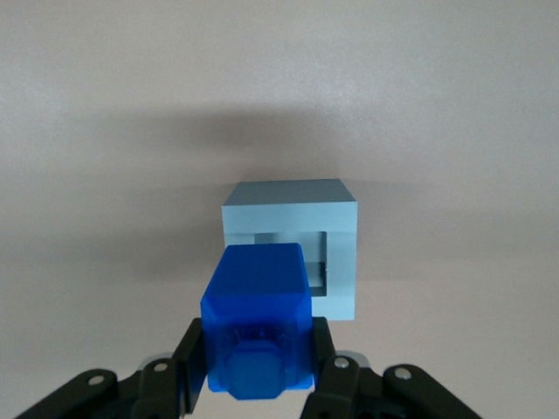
Input: Do you know how wide the small bright blue plastic block is in cm? Spell it out.
Output: five centimetres
Input: How far away does the small bright blue plastic block sit from the point where this was shot in cm? Spell it out.
Output: fourteen centimetres
